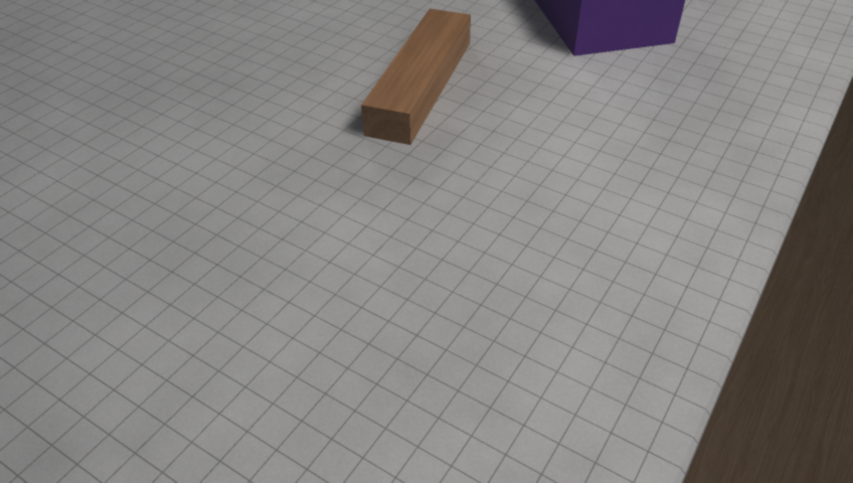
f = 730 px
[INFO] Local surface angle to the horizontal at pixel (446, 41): 1 degree
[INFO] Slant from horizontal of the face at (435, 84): 89 degrees
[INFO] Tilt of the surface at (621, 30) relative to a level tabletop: 90 degrees
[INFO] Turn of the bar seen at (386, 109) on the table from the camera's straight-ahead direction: 19 degrees
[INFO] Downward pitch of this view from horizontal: 44 degrees
